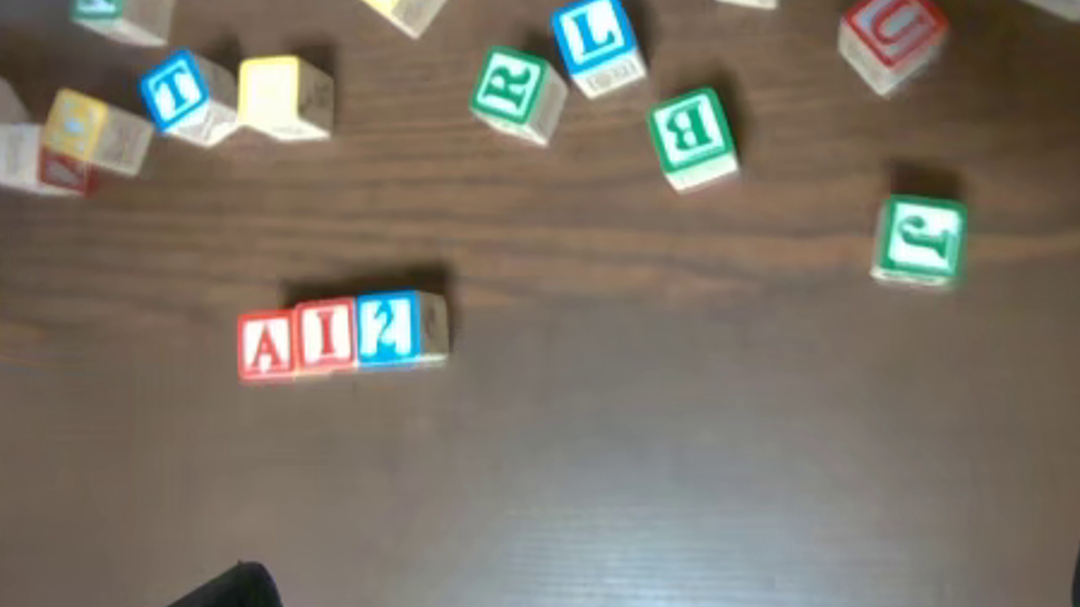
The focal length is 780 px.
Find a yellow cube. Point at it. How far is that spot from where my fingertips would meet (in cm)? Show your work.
Where the fingertips would meet: pixel (650, 606), depth ~ 9.5 cm
Yellow cube: pixel (284, 87), depth ~ 35.5 cm
Ahead = object depth - fingertip depth = 35.5 - 9.5 = 26.0 cm
Right of the fingertips ~ -16.8 cm
Down from the fingertips ~ -14.1 cm
Total distance = sqrt(ahead**2 + right**2 + down**2) = sqrt(26.0**2 + (-16.8)**2 + (-14.1)**2) = 34.0 cm
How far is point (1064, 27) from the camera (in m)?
0.32
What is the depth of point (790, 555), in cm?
33.2
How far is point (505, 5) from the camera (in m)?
0.37
